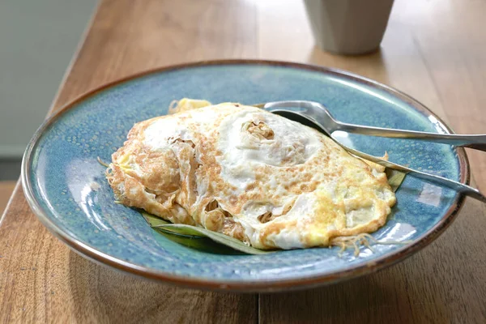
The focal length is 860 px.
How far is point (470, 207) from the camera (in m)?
0.564
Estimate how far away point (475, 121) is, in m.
0.679
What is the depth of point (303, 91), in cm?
62.2
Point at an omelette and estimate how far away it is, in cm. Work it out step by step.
Location: (249, 176)
Edges: (113, 155), (393, 203)
Span in the image = sqrt((393 - 113)^2 + (203 - 155)^2) = 284 px
Physical span: about 16.8 cm
Distance from the camera = focal length * physical span / span in the image = 860 * 16.8 / 284 = 50.9 cm
